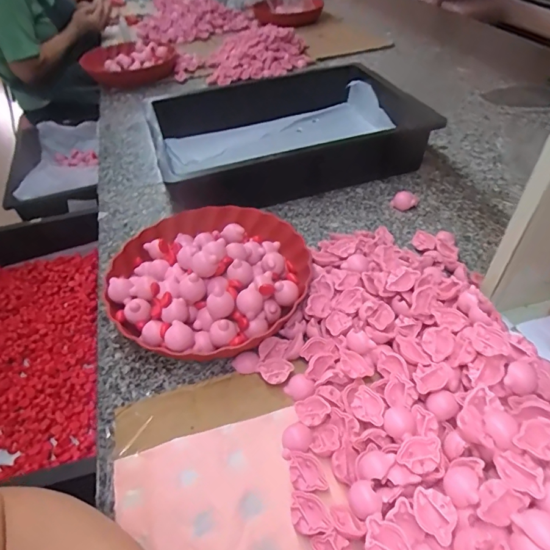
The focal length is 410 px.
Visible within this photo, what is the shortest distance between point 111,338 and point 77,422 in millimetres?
263

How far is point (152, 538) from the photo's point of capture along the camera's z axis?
12.82 inches

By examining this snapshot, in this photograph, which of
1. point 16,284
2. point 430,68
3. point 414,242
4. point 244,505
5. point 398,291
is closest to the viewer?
point 244,505

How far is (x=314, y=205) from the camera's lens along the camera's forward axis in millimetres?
642

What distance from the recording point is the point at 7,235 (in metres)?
0.847

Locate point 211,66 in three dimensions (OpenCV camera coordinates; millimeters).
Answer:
(-163, -540, 1059)

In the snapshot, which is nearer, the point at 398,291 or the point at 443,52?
the point at 398,291

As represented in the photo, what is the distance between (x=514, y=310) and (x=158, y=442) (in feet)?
1.313

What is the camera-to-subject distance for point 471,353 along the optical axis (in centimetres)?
37.3

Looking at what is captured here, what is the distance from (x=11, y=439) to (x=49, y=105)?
1057 mm

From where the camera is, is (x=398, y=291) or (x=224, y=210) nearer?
(x=398, y=291)

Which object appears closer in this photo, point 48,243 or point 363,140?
point 363,140

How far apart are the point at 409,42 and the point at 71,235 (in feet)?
3.355

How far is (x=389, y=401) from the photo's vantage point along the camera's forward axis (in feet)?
1.248

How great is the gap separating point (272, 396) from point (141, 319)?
16.0 centimetres

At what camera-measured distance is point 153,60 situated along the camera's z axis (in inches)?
39.94

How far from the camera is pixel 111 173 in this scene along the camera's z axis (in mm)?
728

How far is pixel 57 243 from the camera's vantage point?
920mm

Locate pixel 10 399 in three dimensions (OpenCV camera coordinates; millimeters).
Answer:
(-434, 204, 670)

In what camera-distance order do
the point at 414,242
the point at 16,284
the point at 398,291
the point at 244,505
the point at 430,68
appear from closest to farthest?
the point at 244,505 < the point at 398,291 < the point at 414,242 < the point at 16,284 < the point at 430,68

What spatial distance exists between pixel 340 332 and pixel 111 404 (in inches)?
9.70

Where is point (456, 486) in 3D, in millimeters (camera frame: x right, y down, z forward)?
(132, 154, 298)

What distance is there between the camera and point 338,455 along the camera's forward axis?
0.347m
